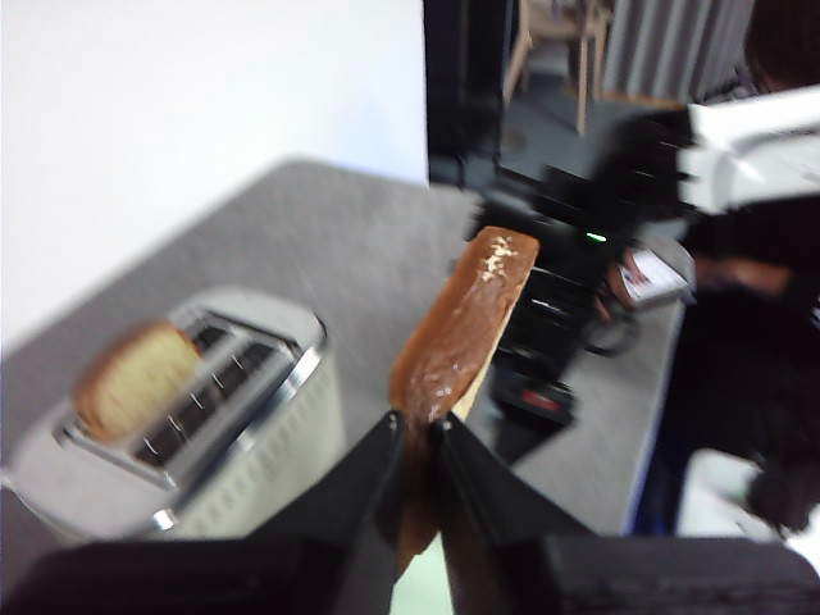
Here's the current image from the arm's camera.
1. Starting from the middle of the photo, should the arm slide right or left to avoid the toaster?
Right.
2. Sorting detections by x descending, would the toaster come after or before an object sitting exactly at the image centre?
After.
